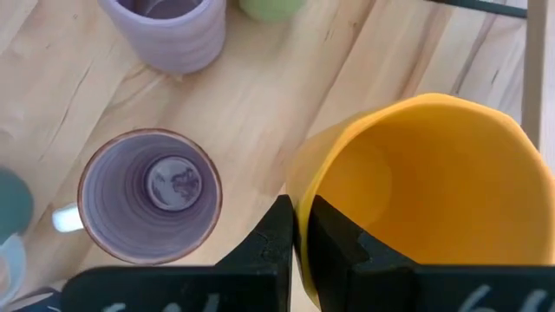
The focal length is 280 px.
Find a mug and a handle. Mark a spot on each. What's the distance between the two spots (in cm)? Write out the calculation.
Mug: at (145, 209), depth ≈ 24.3 cm
Handle: at (14, 263), depth ≈ 24.4 cm
Difference across the image ≈ 12.5 cm
Depth difference = 24.4 - 24.3 = 0.1 cm
Straight-line distance = √(difference across the image² + depth difference²) = √(12.5² + 0.1²) = 12.5 cm
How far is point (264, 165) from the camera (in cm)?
29.4
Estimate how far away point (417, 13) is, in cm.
33.1
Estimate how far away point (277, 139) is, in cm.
29.6
